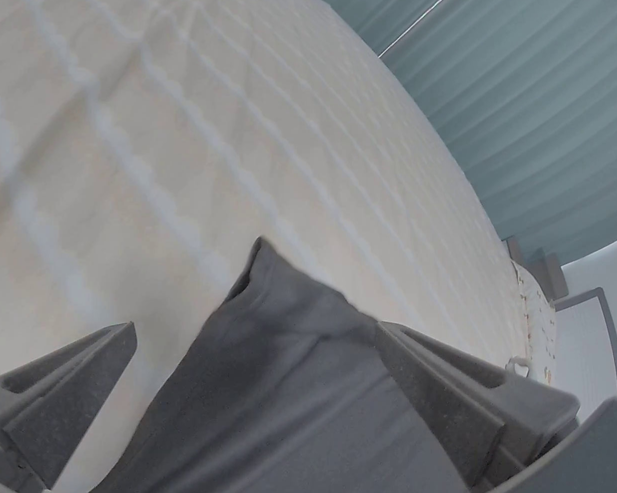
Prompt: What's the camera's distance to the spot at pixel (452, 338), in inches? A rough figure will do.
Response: Around 16 inches.

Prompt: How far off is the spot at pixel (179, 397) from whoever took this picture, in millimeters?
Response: Around 130 millimeters.

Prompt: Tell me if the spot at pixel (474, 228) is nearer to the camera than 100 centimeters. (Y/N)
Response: Y.

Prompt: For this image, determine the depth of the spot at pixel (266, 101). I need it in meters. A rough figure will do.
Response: Around 0.28 meters.

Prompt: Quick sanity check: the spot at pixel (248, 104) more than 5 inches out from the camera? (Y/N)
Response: Y.

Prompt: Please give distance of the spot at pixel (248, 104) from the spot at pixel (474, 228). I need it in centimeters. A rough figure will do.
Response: Around 81 centimeters.

